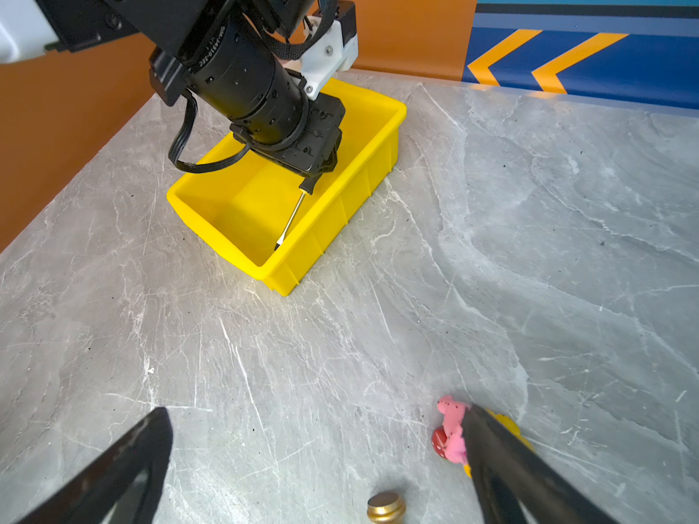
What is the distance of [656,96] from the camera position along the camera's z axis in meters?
0.394

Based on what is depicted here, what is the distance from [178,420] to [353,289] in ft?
0.718

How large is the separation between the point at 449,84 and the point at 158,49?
15.75 inches

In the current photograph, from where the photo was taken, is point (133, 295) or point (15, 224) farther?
point (15, 224)

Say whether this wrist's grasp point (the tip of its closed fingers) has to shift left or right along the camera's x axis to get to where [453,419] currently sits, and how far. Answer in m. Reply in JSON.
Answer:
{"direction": "right", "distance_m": 0.087}

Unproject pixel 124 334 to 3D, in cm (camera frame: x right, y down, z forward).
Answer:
(-27.8, 8.3, 33.5)

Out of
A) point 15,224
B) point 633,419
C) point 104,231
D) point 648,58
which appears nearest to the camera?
point 633,419

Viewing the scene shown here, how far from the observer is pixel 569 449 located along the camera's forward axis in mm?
247

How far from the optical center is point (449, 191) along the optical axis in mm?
363

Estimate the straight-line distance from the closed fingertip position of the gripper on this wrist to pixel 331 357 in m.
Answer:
0.205

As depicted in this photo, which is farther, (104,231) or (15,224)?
(15,224)

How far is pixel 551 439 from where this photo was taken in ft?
0.820

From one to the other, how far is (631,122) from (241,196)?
1.561 ft

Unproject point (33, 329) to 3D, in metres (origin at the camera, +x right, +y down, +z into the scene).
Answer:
(-0.429, 0.087, 0.356)

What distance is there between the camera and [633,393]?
0.258 m

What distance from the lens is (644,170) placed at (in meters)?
0.341

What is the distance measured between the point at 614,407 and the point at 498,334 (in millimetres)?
87

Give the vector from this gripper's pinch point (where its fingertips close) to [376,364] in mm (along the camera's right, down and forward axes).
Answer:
(36, 43, 193)

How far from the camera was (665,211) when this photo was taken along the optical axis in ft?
1.047

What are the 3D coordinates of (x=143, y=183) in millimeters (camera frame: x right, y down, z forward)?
(-343, -123, 449)

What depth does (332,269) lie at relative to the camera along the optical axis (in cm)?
33.7

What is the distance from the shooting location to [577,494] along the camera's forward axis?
6.7 centimetres

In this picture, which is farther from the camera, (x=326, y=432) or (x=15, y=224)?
(x=15, y=224)

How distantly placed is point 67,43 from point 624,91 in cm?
55.8

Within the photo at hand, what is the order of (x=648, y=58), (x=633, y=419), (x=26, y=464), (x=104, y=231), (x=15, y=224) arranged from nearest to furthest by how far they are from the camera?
1. (x=633, y=419)
2. (x=26, y=464)
3. (x=648, y=58)
4. (x=104, y=231)
5. (x=15, y=224)

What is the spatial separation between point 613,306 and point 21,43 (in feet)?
1.405

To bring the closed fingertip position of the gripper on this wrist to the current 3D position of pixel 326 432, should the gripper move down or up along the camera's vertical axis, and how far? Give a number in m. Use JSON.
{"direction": "down", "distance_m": 0.095}
